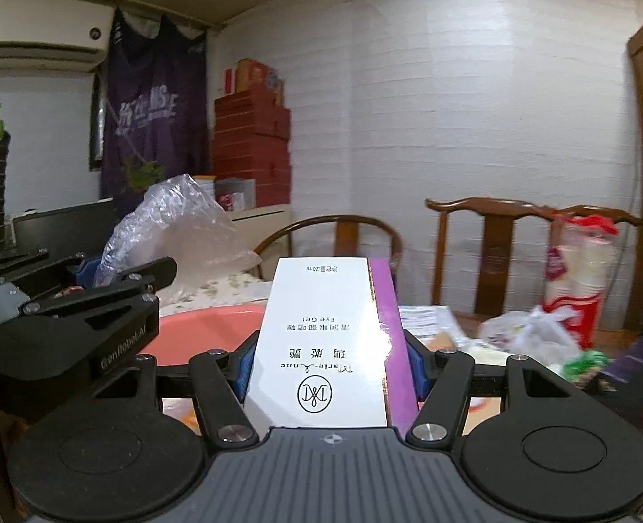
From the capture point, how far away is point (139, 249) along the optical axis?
185 mm

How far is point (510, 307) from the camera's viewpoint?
1.339 metres

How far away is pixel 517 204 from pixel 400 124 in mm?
712

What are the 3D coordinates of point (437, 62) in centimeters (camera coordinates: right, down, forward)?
(51.3, -89.2, 123.7)

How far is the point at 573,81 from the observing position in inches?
38.38

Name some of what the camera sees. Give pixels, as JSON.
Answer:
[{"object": "wall-mounted white air conditioner", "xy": [35, 26]}]

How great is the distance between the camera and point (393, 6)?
4.133 ft

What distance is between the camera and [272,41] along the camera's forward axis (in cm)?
161.7

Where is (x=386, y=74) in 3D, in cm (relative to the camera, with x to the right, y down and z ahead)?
(30.3, -88.3, 137.8)

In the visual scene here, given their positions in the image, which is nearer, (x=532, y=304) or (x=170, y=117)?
(x=532, y=304)

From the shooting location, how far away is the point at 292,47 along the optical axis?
1.575 metres

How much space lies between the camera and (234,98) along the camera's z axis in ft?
4.657

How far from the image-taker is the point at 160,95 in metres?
1.512

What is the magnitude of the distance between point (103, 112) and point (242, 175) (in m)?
0.892

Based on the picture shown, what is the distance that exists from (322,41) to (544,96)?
1.143m

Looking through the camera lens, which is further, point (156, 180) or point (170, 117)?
point (170, 117)

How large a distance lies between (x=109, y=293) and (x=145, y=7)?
2040 millimetres
